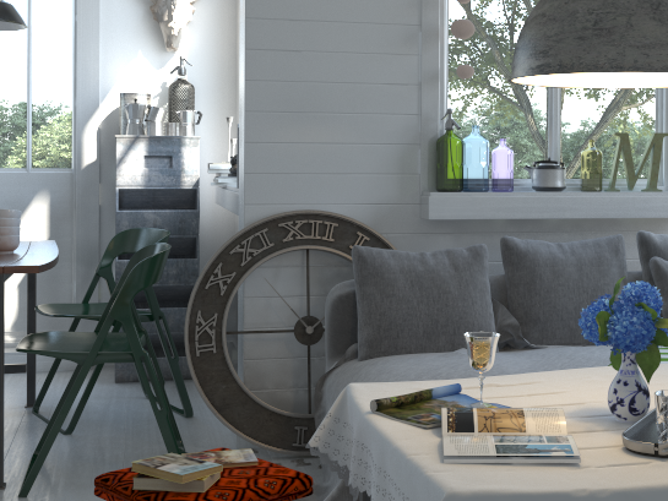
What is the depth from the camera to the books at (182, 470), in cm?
273.1
